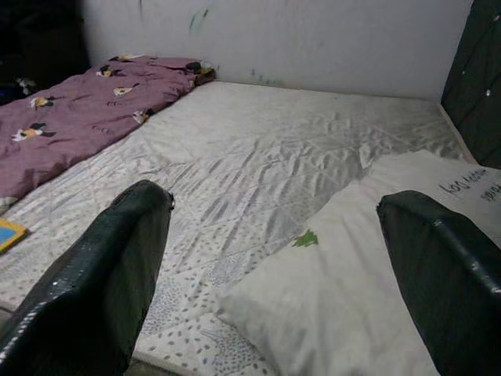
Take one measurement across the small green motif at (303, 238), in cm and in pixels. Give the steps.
True span ≈ 3.5 cm
Edges: (295, 241), (316, 236)
Span in the image = √((316 − 295)² + (241 − 236)²) = 22 px
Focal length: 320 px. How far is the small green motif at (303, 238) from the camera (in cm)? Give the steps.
Depth = focal length × true span ÷ span in the image = 320 × 3.5 ÷ 22 = 50.9 cm
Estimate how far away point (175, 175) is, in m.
0.90
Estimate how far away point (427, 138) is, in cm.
110.3
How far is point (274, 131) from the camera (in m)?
1.15
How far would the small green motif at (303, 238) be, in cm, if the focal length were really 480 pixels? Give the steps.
Depth = focal length × true span ÷ span in the image = 480 × 3.5 ÷ 22 = 76.4 cm
